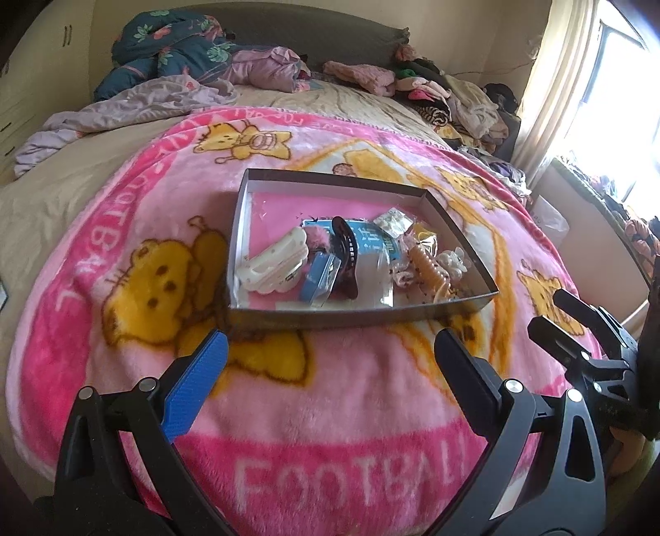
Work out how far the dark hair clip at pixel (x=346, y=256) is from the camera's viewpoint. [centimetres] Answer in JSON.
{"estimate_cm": 25.9}
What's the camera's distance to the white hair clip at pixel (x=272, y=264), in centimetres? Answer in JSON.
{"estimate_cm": 22.5}
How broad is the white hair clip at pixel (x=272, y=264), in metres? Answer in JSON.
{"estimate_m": 0.045}
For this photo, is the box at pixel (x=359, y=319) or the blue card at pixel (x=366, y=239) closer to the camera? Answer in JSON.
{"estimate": "box"}
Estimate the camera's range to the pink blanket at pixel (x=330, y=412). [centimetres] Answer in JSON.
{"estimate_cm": 18.5}
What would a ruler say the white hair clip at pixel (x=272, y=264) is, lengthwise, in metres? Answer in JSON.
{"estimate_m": 0.071}
